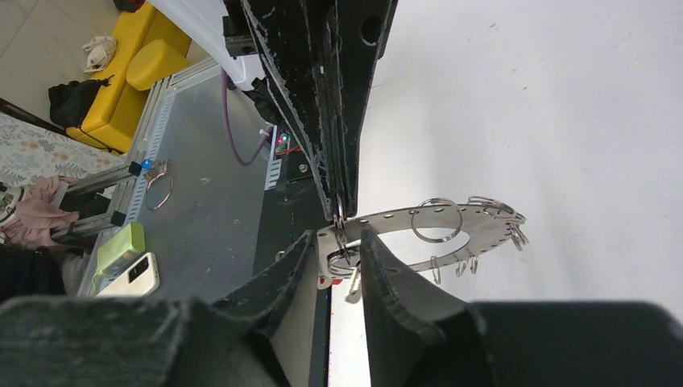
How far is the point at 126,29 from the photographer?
2.527 m

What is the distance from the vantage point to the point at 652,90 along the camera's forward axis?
0.379 m

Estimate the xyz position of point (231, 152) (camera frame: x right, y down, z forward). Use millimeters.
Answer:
(-213, -85, 672)

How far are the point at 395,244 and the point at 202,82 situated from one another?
26.35 inches

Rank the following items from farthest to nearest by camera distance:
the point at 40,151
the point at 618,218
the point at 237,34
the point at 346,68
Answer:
the point at 40,151
the point at 618,218
the point at 237,34
the point at 346,68

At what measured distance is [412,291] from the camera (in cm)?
8.2

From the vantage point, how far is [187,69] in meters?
0.916

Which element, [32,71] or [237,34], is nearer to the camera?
[237,34]

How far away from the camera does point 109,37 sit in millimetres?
2443

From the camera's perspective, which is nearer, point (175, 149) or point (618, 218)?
point (618, 218)

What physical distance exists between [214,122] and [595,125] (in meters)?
0.668

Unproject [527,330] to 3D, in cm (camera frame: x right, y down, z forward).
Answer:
(1.7, 1.2, 3.1)

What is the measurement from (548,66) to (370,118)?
0.249 meters

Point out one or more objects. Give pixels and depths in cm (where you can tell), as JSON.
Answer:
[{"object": "phone", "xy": [133, 278], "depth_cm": 62.8}, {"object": "keyring", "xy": [496, 203]}, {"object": "small silver key", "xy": [353, 284]}]

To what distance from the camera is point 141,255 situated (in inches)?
25.73

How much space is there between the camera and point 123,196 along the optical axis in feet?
2.571

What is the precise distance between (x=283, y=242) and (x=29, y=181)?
7.456 feet

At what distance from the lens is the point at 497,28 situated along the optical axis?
0.511m
